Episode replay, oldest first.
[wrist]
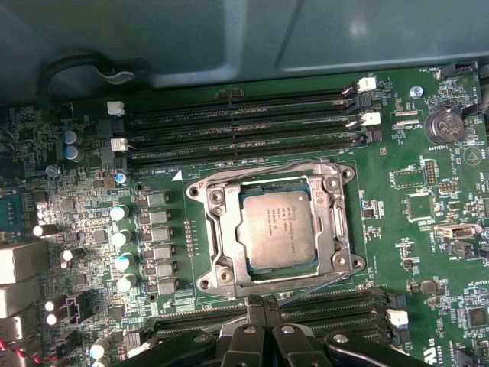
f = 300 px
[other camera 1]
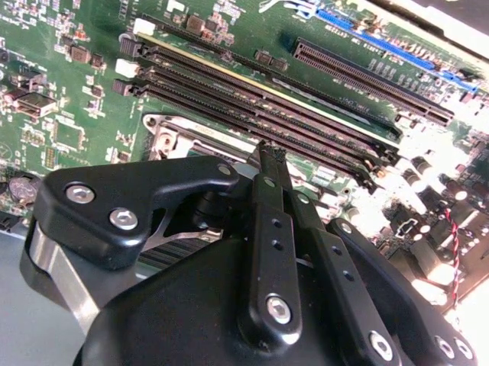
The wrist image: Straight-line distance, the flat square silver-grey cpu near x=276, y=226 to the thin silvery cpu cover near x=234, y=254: 0.029 metres.
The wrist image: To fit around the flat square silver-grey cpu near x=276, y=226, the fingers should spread 0.044 metres.
